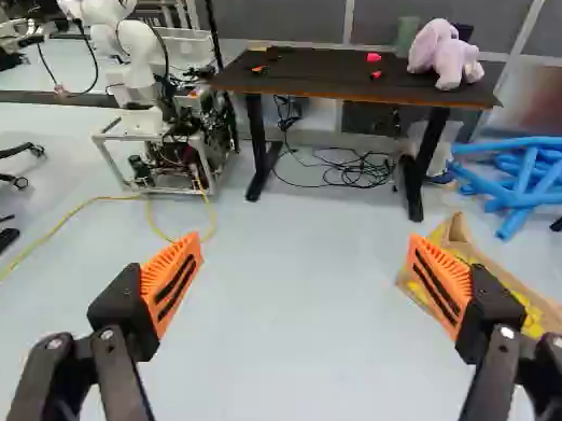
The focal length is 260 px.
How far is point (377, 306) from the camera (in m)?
1.02
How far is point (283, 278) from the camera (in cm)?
112.1
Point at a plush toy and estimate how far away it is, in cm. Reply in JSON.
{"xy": [437, 47], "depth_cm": 100.3}
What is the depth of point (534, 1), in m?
1.18
